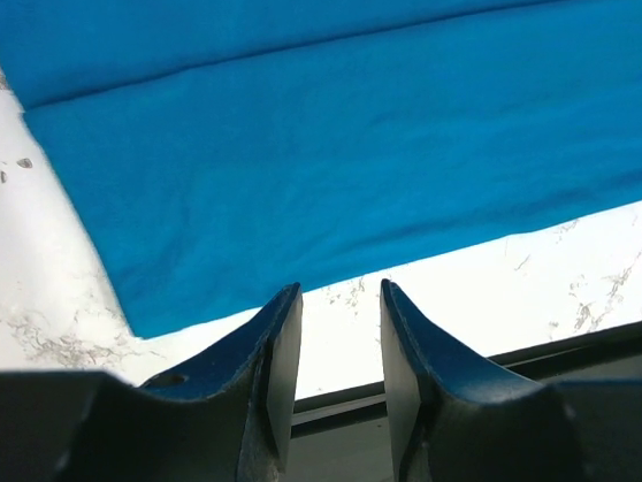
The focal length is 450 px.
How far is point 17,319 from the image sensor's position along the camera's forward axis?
0.771 feet

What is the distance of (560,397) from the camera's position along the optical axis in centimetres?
3.3

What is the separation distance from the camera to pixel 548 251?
285 mm

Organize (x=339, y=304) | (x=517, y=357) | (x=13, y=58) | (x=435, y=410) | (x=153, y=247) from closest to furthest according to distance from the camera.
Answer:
(x=435, y=410), (x=13, y=58), (x=153, y=247), (x=339, y=304), (x=517, y=357)

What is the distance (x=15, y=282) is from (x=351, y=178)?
0.172 meters

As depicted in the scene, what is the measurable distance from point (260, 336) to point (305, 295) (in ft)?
0.539

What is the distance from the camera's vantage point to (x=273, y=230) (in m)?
0.234

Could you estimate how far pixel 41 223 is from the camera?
21.3 centimetres

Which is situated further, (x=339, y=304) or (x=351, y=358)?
(x=351, y=358)

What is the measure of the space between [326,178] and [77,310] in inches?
5.74

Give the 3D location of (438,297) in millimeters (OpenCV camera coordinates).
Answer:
(76, 36, 285)

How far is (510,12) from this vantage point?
0.664 ft

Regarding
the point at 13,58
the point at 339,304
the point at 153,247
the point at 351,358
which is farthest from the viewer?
the point at 351,358

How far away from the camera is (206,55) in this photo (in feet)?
0.620

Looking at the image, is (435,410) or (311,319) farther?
(311,319)

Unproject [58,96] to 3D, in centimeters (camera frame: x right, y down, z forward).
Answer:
(-10.7, -5.9, 18.7)

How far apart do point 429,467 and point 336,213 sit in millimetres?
178

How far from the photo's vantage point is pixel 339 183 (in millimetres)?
228

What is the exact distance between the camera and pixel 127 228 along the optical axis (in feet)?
0.717

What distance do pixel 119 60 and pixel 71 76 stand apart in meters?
0.020

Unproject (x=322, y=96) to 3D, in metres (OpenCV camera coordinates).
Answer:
(0.001, -0.066, 0.205)

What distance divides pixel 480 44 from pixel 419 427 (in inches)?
7.53

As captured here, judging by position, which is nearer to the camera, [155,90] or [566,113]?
[155,90]
